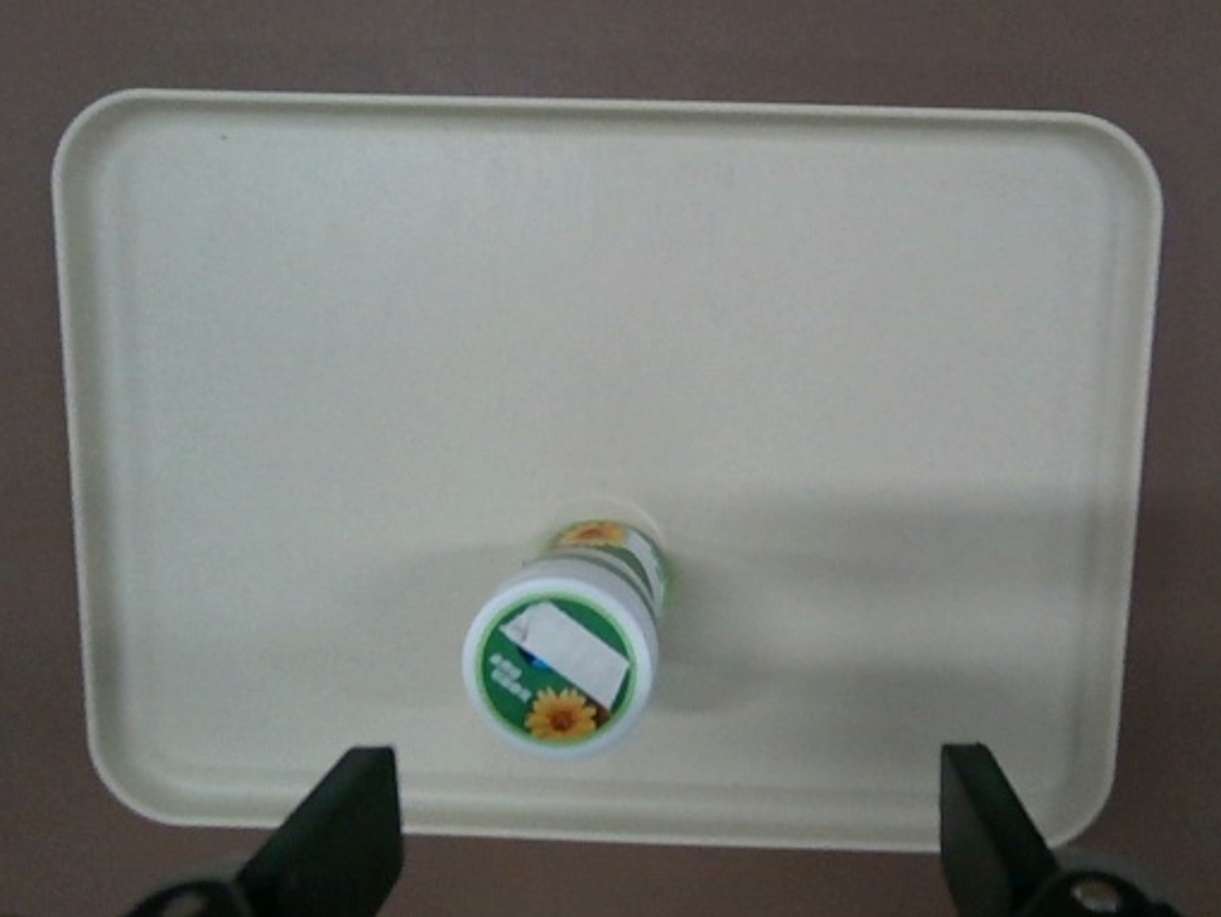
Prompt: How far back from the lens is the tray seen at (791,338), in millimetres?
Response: About 332 mm.

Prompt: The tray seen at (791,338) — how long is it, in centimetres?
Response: Around 38.8 cm long.

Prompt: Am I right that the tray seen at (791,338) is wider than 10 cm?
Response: Yes

